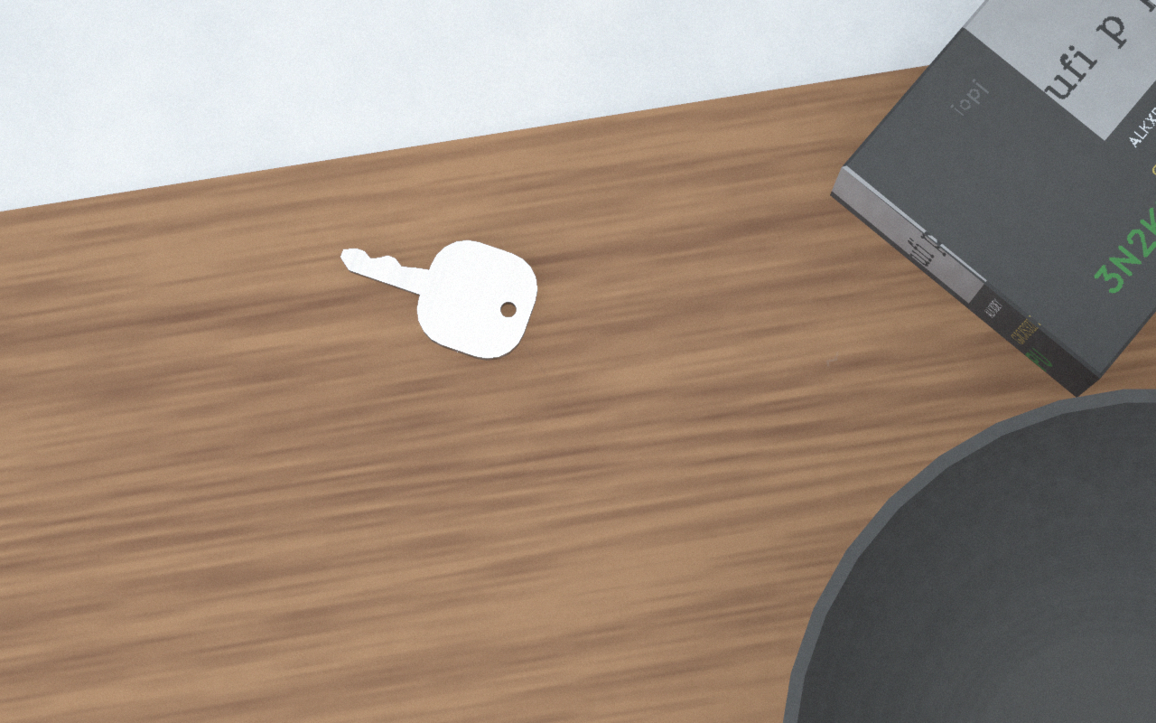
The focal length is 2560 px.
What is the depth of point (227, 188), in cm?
62.4
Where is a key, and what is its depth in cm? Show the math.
Location: (462, 295)
Edges: (341, 255), (530, 318)
Apparent size = sqrt((530 - 341)^2 + (318 - 255)^2) = 199 px
Real size: about 4.8 cm
Distance = focal length * real size / apparent size = 2560 * 4.8 / 199 = 61.7 cm
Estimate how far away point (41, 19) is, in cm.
63.3
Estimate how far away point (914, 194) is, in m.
0.594
